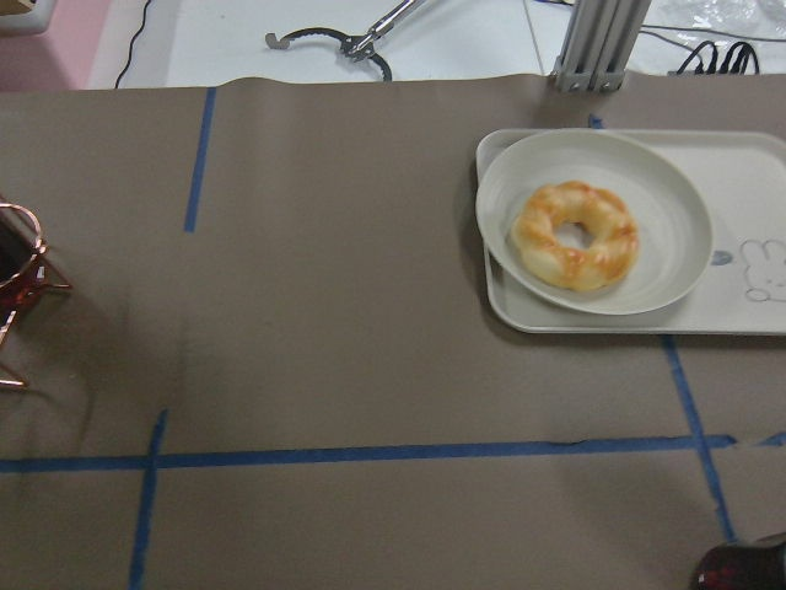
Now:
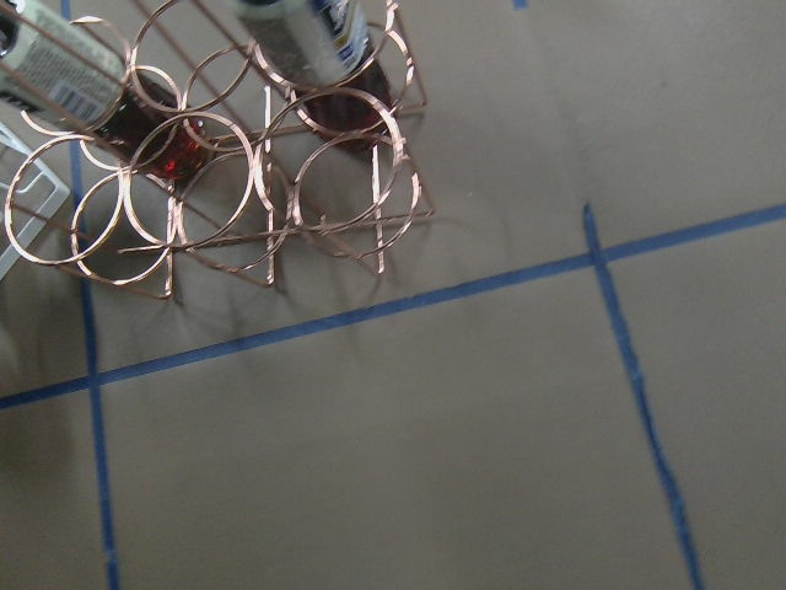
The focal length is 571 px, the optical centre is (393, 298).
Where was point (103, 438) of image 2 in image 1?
out of view
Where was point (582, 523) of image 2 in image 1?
out of view
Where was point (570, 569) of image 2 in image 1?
out of view
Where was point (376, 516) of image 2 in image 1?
out of view
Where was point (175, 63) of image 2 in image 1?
out of view
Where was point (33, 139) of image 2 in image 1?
out of view
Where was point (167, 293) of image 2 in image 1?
out of view
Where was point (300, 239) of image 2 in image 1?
out of view
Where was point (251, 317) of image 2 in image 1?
out of view
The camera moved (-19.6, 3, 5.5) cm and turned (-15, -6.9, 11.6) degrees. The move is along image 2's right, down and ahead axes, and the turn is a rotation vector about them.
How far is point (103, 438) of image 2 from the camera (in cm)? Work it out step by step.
Match in image 1: out of view, so can't triangulate
Estimated depth ≈ 44.9 cm
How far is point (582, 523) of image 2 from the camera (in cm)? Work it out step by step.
Match in image 1: out of view, so can't triangulate
Estimated depth ≈ 36.2 cm
